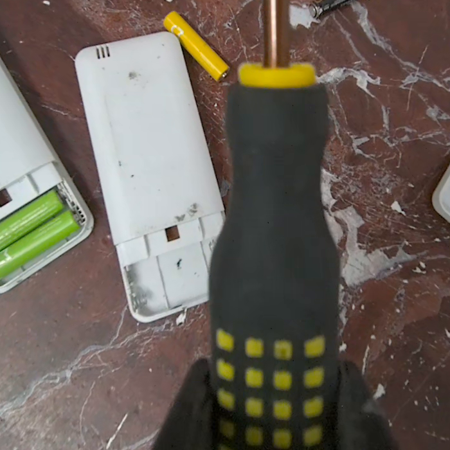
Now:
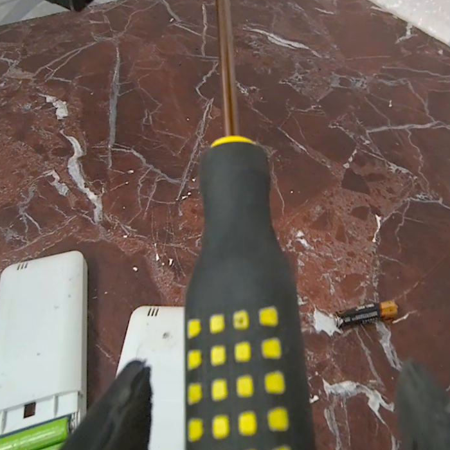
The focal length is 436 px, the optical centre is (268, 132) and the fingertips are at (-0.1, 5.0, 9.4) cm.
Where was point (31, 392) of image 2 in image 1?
out of view
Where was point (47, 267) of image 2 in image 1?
out of view
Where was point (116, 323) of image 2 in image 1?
[56, 75]
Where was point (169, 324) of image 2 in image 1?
[130, 62]
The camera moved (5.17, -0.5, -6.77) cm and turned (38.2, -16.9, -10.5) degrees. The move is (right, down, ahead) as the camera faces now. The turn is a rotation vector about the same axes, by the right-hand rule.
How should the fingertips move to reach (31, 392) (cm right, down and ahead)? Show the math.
In image 1: out of view, so can't triangulate
Depth ≈ 24.4 cm
Right of the camera ≈ -13.2 cm
Down from the camera ≈ 13.7 cm
Offset = (right, down, depth) - fingertips = (-13.2, 13.7, 24.4) - (-0.1, 5.0, 9.4) = (-13.1, 8.7, 15.0) cm
If I closed now, would that point be between the fingertips? no
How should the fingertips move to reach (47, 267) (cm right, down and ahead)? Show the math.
In image 1: out of view, so can't triangulate
Depth ≈ 30.1 cm
Right of the camera ≈ -15.2 cm
Down from the camera ≈ 8.7 cm
Offset = (right, down, depth) - fingertips = (-15.2, 8.7, 30.1) - (-0.1, 5.0, 9.4) = (-15.1, 3.7, 20.7) cm
If I closed now, would that point be between the fingertips? no
